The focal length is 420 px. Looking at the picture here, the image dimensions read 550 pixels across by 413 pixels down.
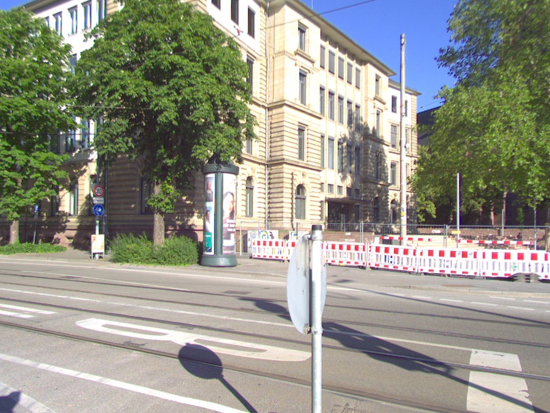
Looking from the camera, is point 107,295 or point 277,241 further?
point 277,241

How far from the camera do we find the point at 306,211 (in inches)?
1402

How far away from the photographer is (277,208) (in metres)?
32.8

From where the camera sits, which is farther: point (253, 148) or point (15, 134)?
point (253, 148)

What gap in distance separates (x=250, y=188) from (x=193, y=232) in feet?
27.2

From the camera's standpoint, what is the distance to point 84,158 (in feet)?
99.6

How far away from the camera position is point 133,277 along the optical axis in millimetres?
13733

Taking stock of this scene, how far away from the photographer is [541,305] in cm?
969

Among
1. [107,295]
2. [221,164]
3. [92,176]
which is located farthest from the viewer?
[92,176]

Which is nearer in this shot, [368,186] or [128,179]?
[128,179]

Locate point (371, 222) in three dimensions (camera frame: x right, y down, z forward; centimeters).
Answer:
(997, 162, 4490)

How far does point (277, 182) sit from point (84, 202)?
14.6m

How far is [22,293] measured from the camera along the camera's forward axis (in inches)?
368

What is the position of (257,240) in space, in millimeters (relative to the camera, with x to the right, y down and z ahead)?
(-1146, 2055, 26358)

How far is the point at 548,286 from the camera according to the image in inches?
534

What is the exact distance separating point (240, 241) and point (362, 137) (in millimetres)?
26095

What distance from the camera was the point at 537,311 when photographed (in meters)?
8.74

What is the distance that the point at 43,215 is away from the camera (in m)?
32.2

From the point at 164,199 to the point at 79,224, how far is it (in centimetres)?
1443

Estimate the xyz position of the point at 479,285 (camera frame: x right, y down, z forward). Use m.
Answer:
(6.04, 2.28, 12.90)

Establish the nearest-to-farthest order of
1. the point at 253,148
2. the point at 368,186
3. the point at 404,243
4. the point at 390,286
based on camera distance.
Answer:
the point at 390,286
the point at 404,243
the point at 253,148
the point at 368,186

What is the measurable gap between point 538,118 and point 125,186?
26278mm

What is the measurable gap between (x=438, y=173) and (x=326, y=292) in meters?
24.0
